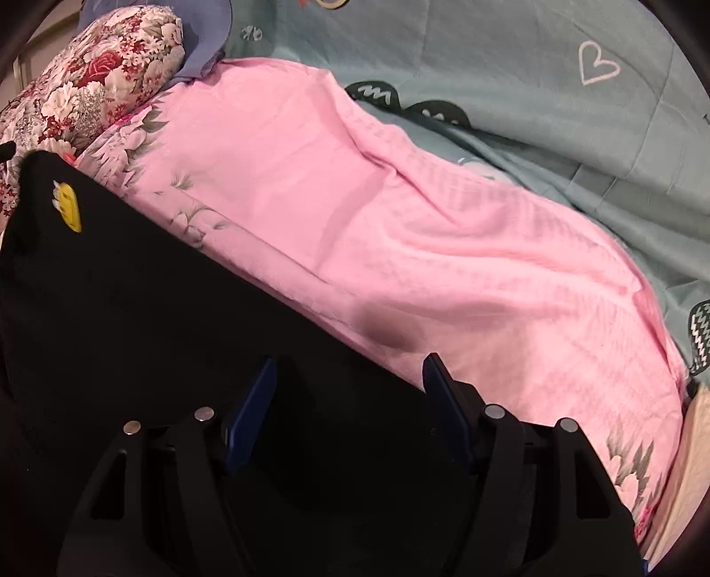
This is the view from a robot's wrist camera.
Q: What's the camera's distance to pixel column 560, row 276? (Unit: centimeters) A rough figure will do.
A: Roughly 17 centimeters
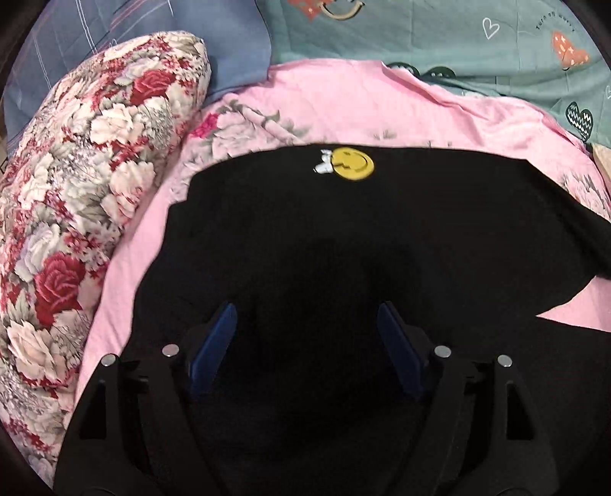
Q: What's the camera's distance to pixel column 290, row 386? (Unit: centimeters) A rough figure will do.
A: Roughly 13 centimeters
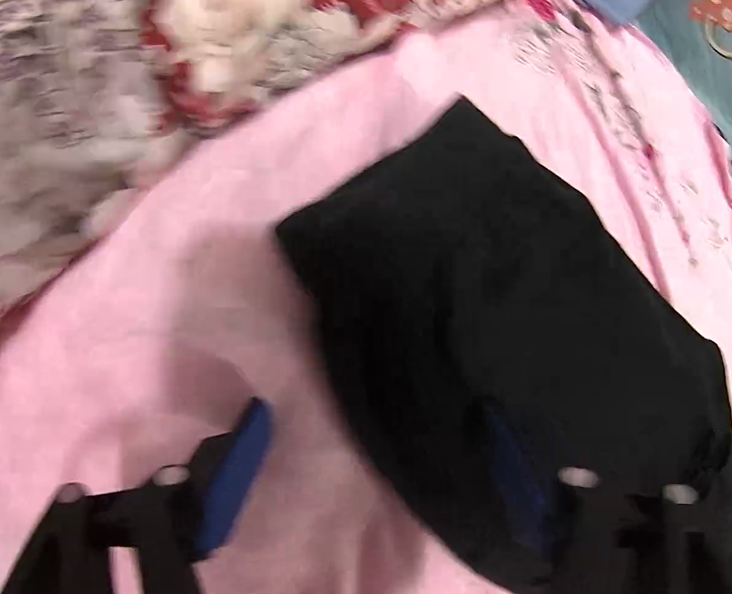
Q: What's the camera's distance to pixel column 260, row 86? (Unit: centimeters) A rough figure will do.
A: Roughly 15 centimeters
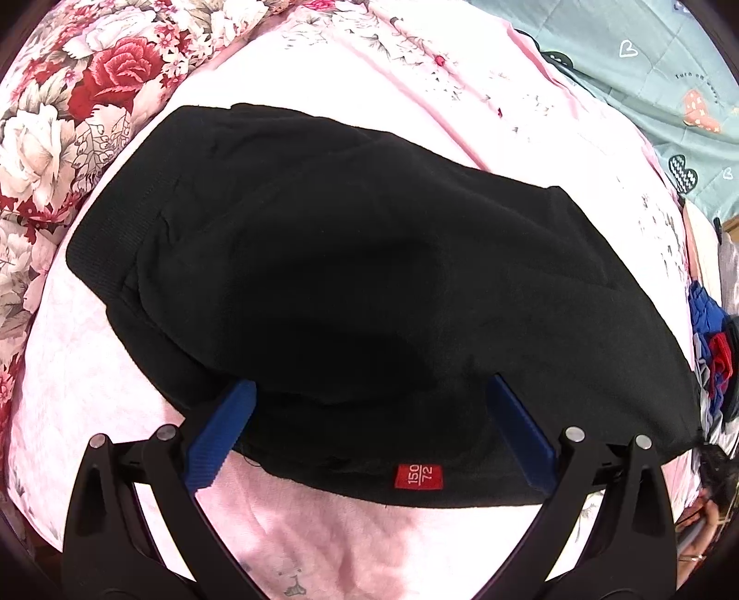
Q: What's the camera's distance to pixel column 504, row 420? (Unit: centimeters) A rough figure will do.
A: Roughly 9 centimeters
